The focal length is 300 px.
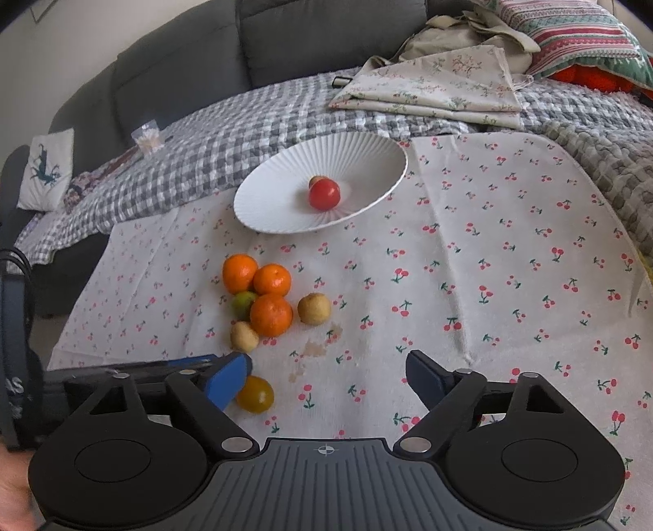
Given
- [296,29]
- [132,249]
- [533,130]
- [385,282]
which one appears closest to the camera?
[385,282]

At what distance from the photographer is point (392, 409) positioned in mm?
193

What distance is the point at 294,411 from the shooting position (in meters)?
0.213

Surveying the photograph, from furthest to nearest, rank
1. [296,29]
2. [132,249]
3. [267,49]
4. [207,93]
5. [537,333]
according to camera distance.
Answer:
1. [207,93]
2. [267,49]
3. [296,29]
4. [132,249]
5. [537,333]

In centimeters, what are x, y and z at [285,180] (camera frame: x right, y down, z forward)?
(-5.8, -13.9, 39.9)

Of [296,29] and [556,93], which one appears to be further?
[296,29]

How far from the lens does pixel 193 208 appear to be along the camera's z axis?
1.544 ft

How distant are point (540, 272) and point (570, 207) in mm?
97

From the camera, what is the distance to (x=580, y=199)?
231mm

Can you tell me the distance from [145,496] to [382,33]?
940 mm

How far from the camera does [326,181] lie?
33.8 centimetres

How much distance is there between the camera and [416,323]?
0.232 m

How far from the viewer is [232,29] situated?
69.6 cm

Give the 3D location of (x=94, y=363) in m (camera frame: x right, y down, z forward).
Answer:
(-0.309, 0.108, 0.307)

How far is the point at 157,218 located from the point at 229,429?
548mm

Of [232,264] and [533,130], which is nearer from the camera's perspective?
[232,264]

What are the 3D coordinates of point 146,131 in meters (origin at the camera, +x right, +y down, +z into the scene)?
(-0.446, -0.372, 0.586)

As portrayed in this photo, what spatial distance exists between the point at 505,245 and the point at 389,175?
0.151 m

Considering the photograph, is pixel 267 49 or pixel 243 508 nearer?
pixel 243 508

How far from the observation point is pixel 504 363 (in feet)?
0.616

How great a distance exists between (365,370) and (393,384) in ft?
0.079

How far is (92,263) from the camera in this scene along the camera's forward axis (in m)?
0.532

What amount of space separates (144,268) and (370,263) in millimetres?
343
